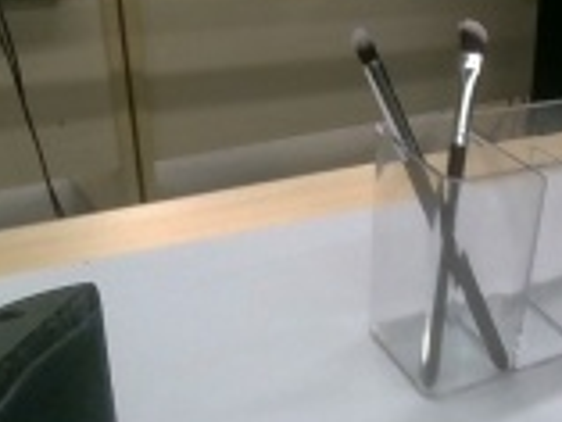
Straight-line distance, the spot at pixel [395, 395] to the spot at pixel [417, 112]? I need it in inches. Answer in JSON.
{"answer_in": 63.2}

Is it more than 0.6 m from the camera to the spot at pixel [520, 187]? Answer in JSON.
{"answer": false}

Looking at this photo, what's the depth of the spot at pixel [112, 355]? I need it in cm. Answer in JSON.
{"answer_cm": 35.1}

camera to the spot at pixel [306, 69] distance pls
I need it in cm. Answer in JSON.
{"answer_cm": 168.8}

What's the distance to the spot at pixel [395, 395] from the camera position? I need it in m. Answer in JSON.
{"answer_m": 0.318}

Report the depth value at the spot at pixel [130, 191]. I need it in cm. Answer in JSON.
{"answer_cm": 163.0}

